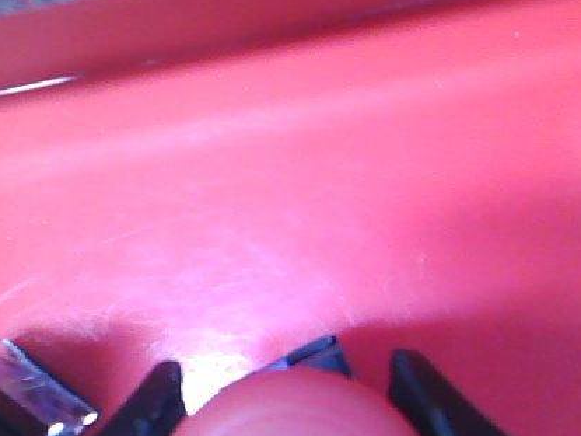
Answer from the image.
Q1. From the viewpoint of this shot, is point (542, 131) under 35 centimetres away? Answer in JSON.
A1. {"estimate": true}

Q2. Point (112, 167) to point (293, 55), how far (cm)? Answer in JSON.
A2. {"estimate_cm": 5.7}

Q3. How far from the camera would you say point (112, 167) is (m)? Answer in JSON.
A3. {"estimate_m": 0.185}

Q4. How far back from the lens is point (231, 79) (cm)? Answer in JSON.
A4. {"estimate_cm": 18.5}

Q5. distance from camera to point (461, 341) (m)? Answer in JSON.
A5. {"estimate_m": 0.167}

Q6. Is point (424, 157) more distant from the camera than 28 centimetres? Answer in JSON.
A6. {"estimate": false}

